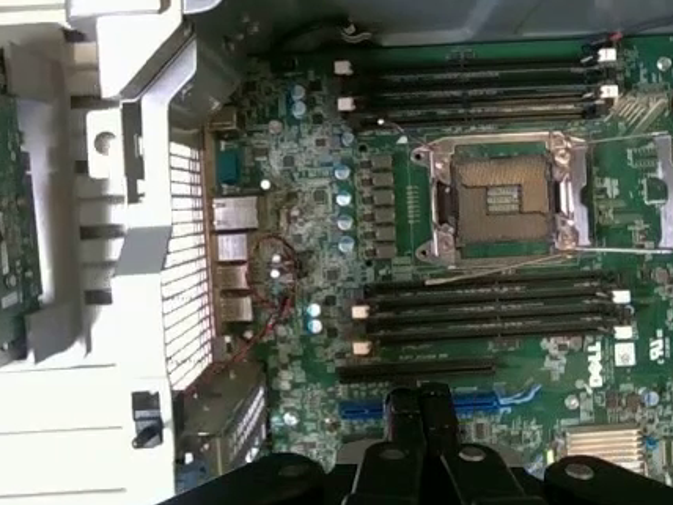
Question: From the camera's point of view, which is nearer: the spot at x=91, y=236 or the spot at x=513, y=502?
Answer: the spot at x=513, y=502

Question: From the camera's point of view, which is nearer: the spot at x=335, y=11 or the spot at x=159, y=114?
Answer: the spot at x=159, y=114

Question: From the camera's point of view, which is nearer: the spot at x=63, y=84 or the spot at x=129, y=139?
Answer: the spot at x=129, y=139

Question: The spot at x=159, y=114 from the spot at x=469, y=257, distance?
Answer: about 7.8 inches

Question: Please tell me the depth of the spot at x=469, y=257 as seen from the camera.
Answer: about 14.0 inches

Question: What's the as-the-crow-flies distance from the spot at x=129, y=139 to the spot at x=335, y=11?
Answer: about 4.8 inches

